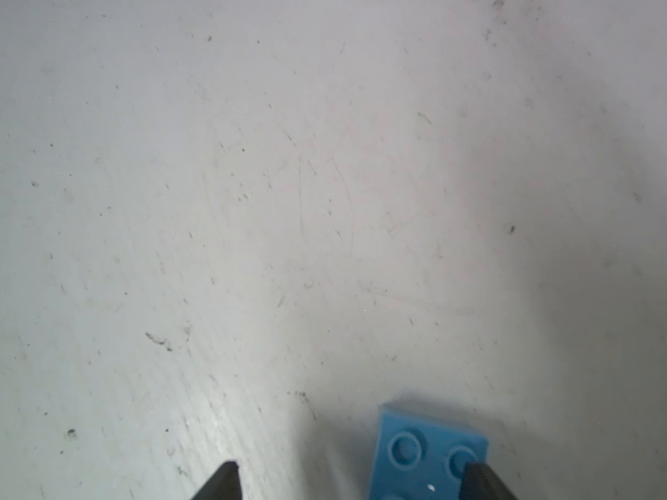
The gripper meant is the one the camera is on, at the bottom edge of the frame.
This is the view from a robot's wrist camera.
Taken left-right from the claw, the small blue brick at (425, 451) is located 2.2 cm right.
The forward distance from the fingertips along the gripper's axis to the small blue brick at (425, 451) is 1.3 cm.
